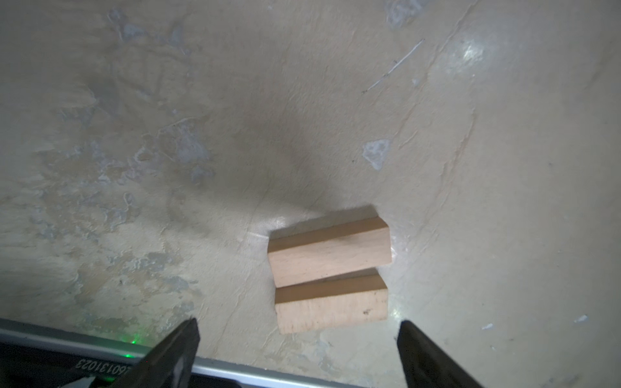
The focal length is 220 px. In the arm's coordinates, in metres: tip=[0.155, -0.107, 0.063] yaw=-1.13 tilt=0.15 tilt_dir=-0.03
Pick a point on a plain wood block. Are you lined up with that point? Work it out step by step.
Plain wood block: pixel (333, 251)
Where the gripper would land: (291, 253)
Offset right in the image ≈ 0.026 m
Offset up in the image ≈ 0.001 m
Image right, in the arm's axes = (cos(yaw), sin(yaw)) = (cos(-1.13), sin(-1.13)) = (0.427, -0.904)
Image up, in the arm's axes = (-sin(yaw), cos(yaw)) = (0.904, 0.427)
Move = offset right × image right + offset up × image up = 0.026 × (0.427, -0.904) + 0.001 × (0.904, 0.427) = (0.012, -0.023) m
Goal = tip + move = (0.155, -0.107) + (0.012, -0.023) = (0.167, -0.130) m
Length of the move = √(0.012² + (-0.023)²) = 0.026 m
Lined up (within 0.02 m)? 0.026 ≥ 0.02, so no
